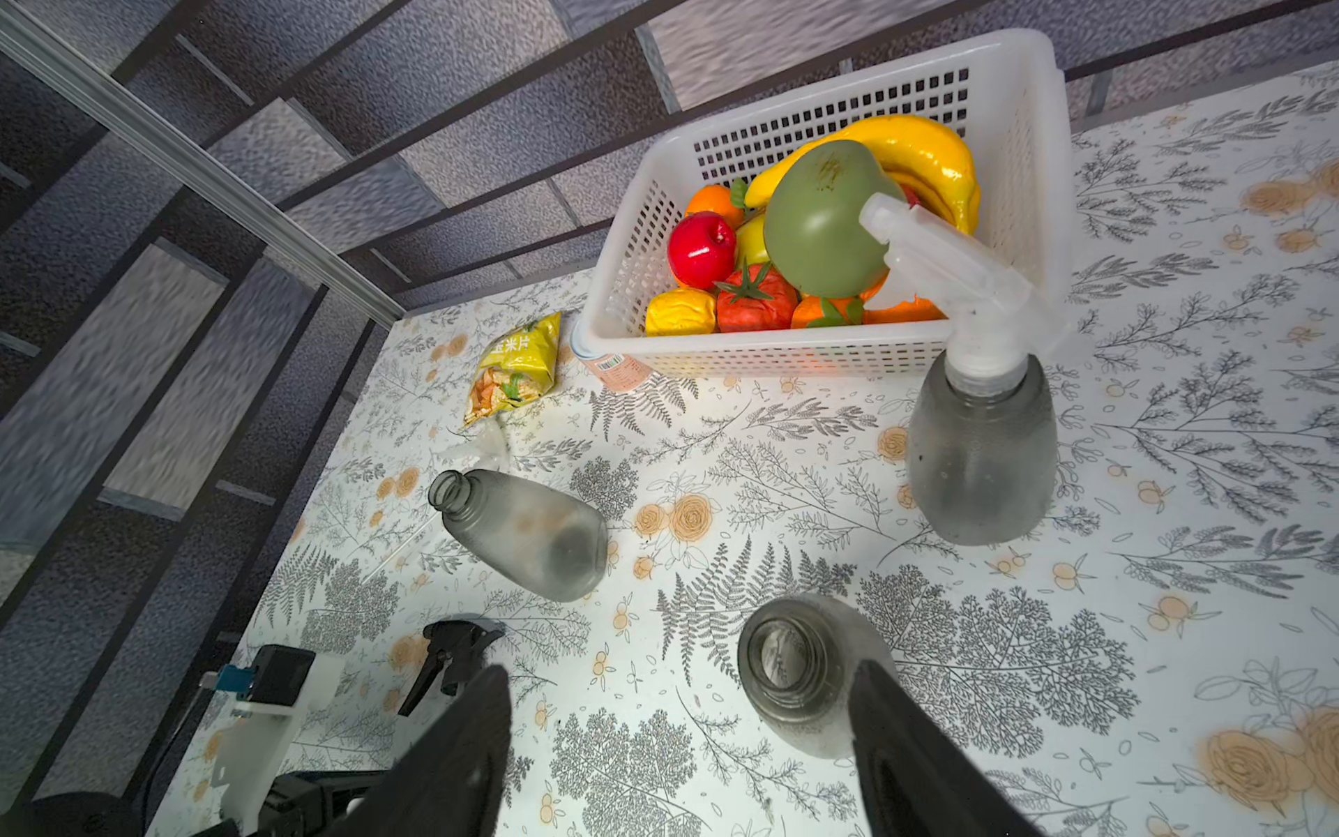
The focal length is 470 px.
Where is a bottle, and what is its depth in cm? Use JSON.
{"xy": [532, 530], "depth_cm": 34.6}
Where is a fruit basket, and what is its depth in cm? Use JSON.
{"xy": [987, 85], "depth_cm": 37.5}
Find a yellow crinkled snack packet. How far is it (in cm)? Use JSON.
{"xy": [518, 364], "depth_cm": 55.3}
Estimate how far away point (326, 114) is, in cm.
55.7
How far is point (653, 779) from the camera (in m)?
0.326
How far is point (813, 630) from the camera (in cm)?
18.8
